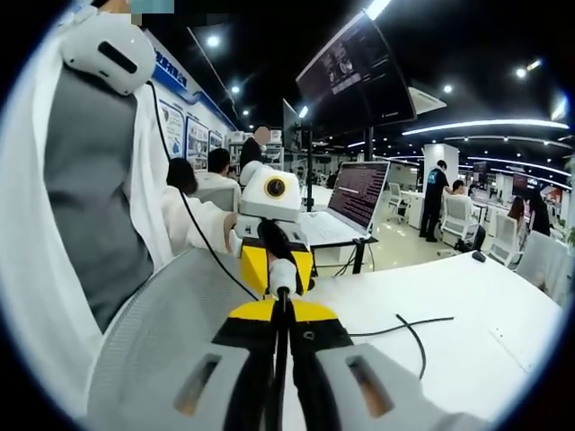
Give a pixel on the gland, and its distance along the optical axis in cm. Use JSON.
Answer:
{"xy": [281, 274], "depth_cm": 13.9}

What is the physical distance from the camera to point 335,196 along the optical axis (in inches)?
32.66

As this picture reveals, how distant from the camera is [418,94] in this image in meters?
2.03

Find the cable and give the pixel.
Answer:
(284, 325)

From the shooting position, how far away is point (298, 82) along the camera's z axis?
2.577ft

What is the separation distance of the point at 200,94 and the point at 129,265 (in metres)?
3.42

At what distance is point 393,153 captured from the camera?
190.20 inches

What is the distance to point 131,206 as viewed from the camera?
18.7 centimetres

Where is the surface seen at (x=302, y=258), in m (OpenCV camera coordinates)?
(0.014, 0.038, 0.175)

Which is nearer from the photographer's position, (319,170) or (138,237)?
(138,237)

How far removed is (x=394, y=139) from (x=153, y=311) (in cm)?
609.3

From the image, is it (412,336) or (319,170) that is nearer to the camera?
(412,336)

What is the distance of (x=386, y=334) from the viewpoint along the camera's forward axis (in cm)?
33.9

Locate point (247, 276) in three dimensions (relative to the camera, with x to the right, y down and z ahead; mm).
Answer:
(-35, 52, 161)

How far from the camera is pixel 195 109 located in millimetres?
2452

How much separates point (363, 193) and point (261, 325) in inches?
24.77

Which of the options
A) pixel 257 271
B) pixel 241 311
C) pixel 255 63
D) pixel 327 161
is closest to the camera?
pixel 241 311

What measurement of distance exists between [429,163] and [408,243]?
3.35m

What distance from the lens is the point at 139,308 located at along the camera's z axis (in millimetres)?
142
